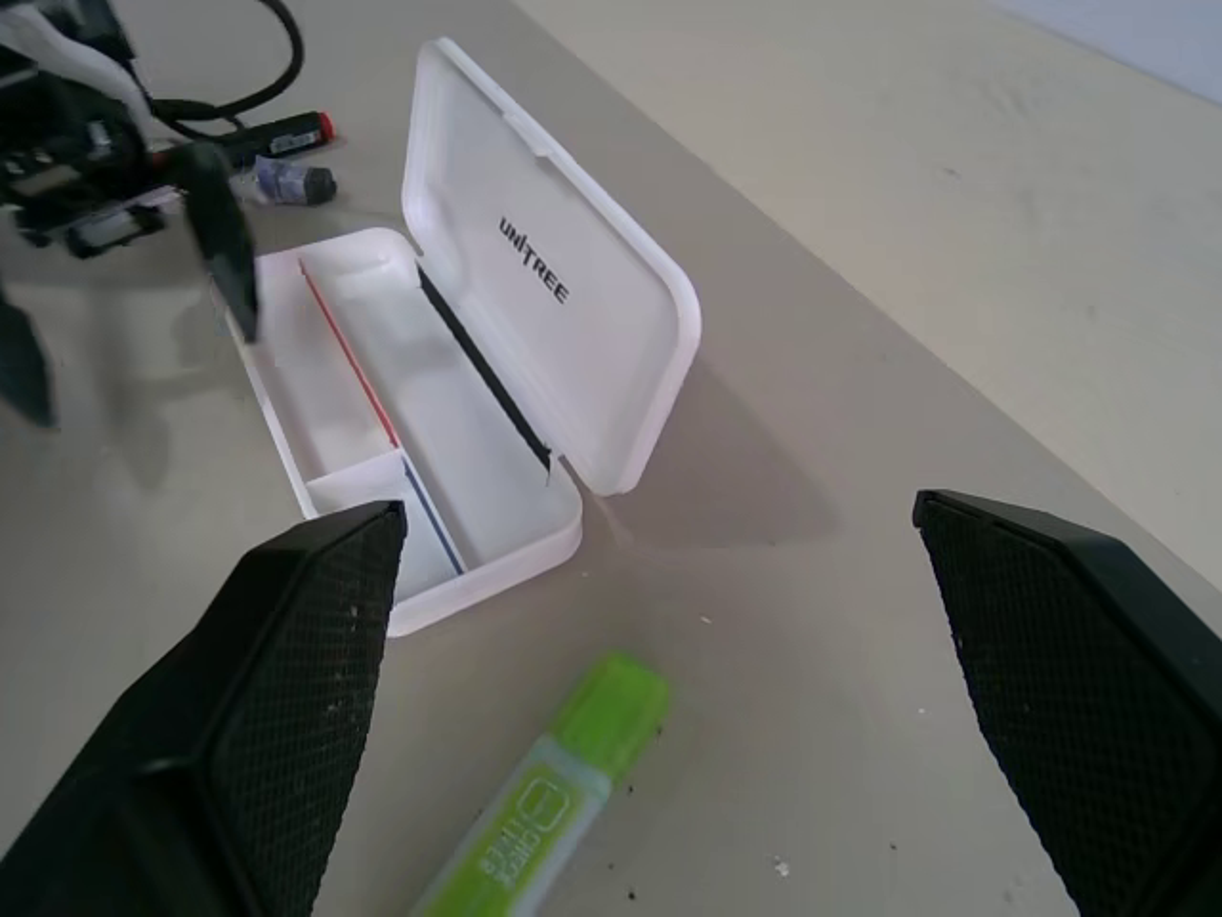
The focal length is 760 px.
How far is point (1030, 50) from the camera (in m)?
0.562
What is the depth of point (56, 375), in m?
0.300
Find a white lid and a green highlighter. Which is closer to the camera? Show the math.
White lid: pixel (579, 310), depth ~ 25.5 cm
Green highlighter: pixel (520, 845), depth ~ 19.1 cm
Compare the depths: 19.1 < 25.5
Closer: green highlighter
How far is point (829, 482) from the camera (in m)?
0.289
